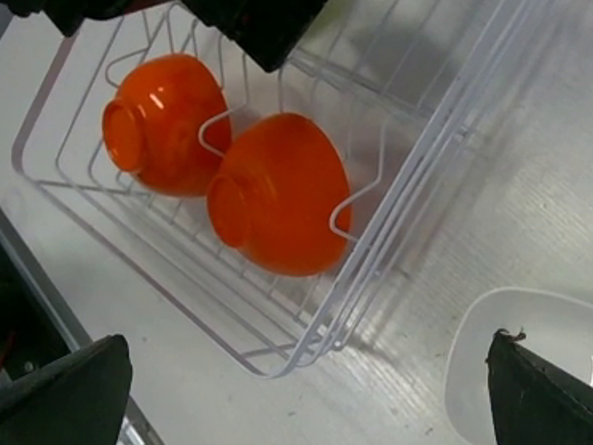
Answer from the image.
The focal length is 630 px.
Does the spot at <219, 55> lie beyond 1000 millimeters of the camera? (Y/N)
N.

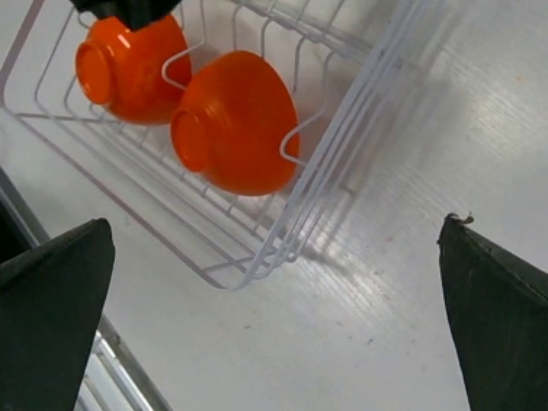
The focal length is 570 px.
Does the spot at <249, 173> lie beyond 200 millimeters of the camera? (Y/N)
Y.

